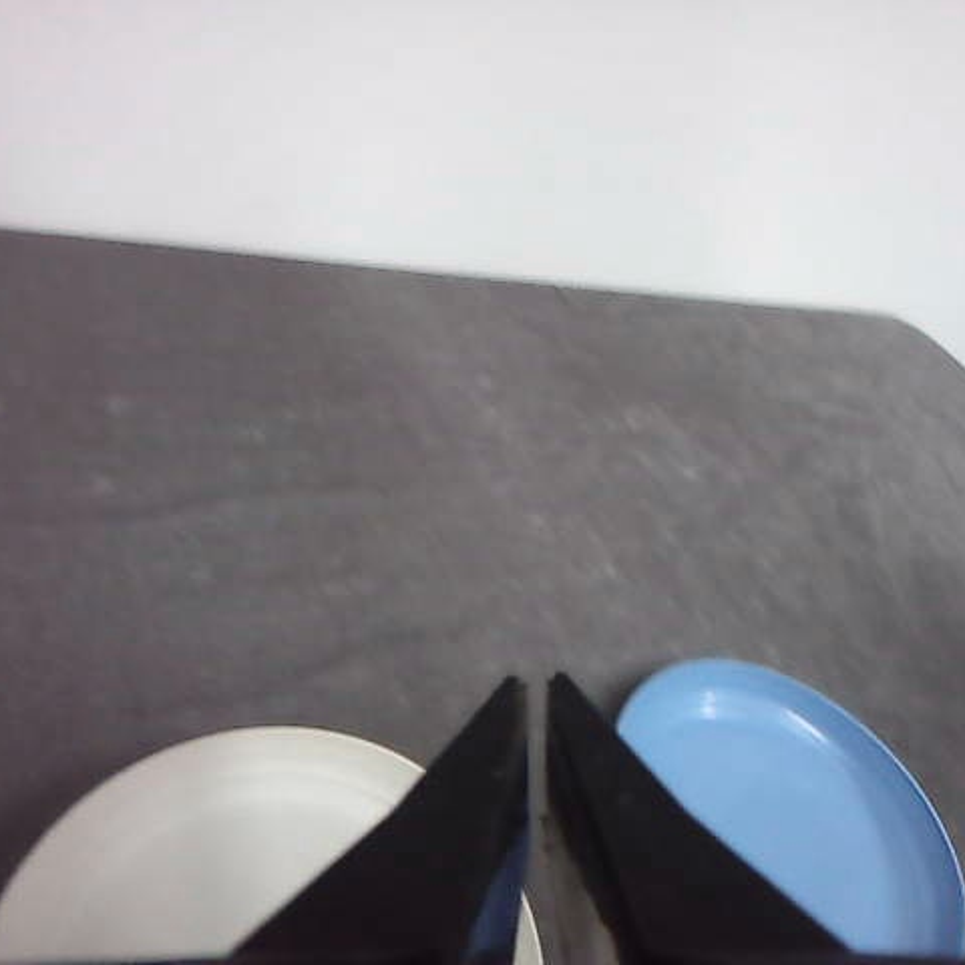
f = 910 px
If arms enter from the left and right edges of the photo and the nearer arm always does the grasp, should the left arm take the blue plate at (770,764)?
no
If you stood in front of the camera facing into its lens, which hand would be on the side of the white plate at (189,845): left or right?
right
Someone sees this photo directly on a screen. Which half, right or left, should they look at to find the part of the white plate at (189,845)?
left
